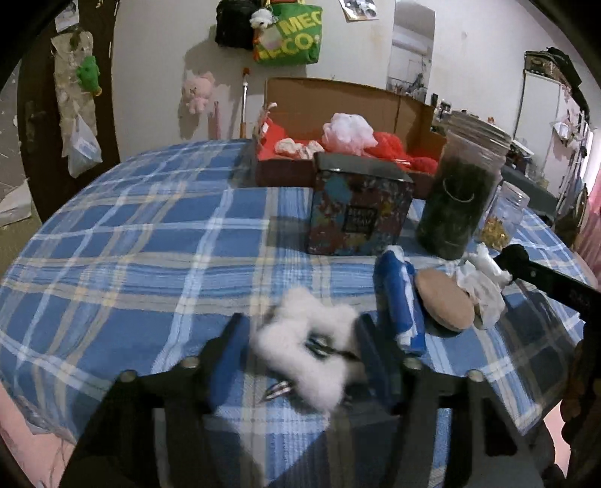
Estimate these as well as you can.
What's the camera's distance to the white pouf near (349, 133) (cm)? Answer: 33.4 cm
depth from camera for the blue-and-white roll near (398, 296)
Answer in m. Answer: 0.126 m
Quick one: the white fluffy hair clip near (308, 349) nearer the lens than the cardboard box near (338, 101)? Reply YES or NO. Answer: YES
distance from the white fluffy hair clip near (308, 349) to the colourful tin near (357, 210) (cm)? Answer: 9.2 cm
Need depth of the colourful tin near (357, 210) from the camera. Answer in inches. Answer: 5.7 in
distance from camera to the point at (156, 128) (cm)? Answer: 106.0 cm
